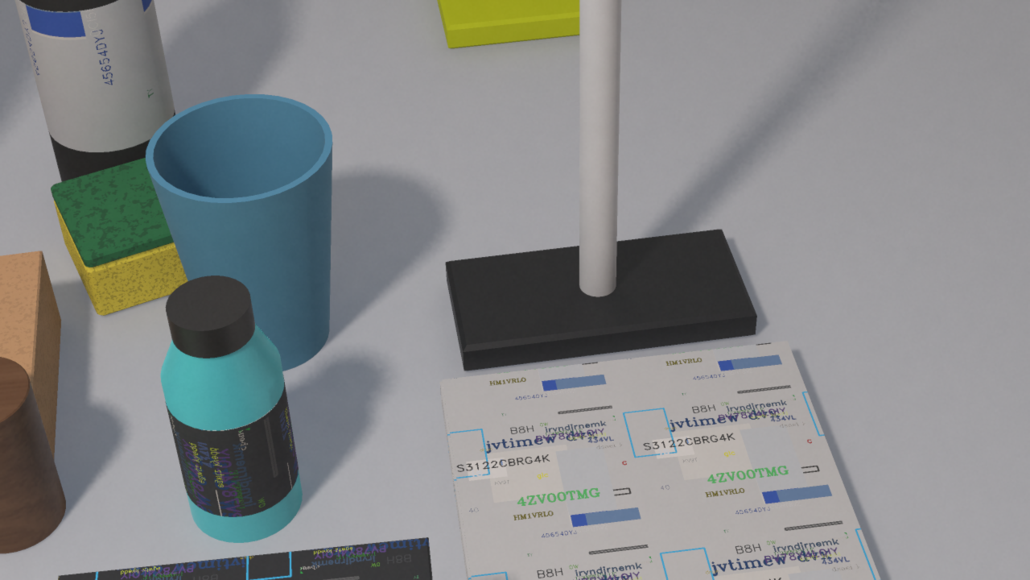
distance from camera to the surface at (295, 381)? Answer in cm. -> 69.8
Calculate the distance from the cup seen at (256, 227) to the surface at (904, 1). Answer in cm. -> 44.9
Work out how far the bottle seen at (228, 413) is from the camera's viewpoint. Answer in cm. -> 58.6
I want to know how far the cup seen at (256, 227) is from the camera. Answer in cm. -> 63.9
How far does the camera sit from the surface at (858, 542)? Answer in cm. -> 60.6
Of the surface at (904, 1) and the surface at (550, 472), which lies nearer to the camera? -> surface at (550, 472)
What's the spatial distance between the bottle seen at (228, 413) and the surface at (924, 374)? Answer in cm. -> 29.5
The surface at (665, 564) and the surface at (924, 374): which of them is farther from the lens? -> surface at (924, 374)
